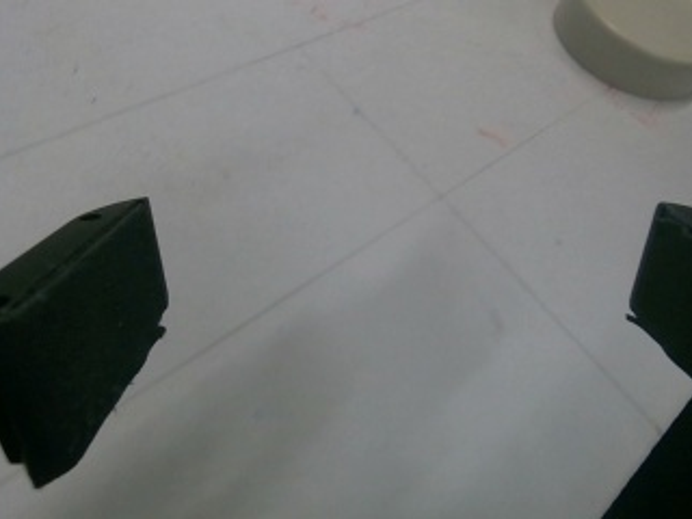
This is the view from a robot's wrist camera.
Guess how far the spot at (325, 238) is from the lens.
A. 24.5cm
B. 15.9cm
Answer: B
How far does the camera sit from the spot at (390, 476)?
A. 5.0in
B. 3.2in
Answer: A
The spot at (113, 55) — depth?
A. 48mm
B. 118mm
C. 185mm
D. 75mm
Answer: C
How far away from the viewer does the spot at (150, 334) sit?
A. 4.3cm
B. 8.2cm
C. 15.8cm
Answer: B
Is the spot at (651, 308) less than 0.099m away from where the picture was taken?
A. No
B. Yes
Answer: B
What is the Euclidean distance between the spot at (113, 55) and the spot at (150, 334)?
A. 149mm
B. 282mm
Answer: A
